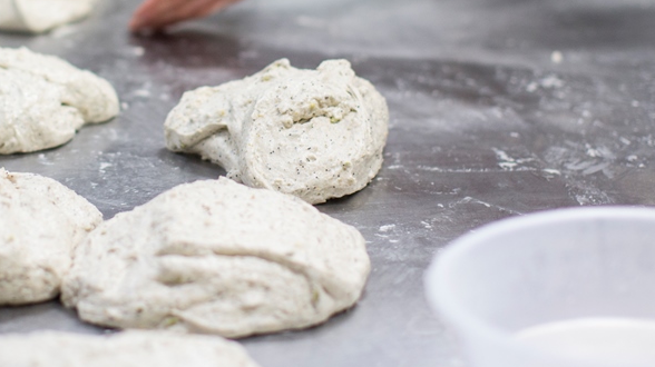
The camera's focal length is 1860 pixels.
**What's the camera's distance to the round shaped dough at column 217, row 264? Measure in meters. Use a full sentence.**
From the lens, the round shaped dough at column 217, row 264 is about 1.23 m away.

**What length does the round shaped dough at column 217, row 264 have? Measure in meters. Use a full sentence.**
The overall length of the round shaped dough at column 217, row 264 works out to 0.20 m.

